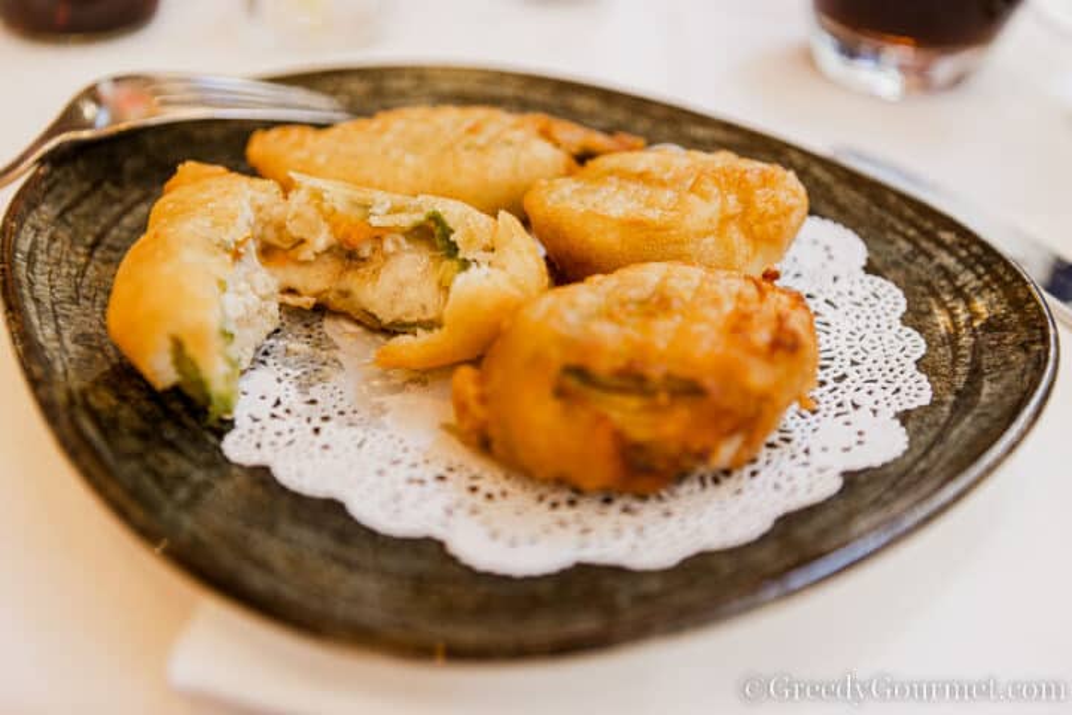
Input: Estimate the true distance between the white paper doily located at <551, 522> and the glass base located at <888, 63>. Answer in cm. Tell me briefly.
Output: About 29.4 centimeters.
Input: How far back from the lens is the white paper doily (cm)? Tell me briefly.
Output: Roughly 34.0 centimeters.
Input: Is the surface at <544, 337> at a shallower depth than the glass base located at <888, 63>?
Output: yes
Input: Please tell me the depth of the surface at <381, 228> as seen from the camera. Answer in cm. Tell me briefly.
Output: About 39.4 centimeters.
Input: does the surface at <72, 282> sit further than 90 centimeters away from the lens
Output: no
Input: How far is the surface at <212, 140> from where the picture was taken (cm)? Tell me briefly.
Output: Roughly 46.1 centimeters from the viewpoint.
